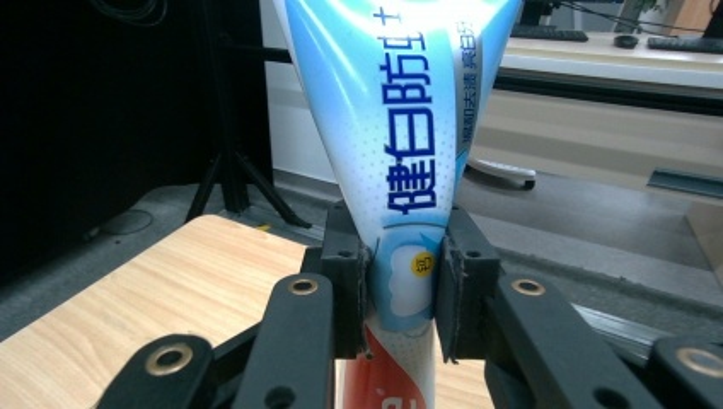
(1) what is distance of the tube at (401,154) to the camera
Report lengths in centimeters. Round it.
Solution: 8cm
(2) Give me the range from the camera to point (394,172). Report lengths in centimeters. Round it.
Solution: 8cm
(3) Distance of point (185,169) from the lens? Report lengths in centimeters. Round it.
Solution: 165cm
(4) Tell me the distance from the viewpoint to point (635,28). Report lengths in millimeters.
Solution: 1514mm
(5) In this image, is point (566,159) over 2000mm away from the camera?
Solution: no
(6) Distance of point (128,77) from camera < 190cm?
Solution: yes
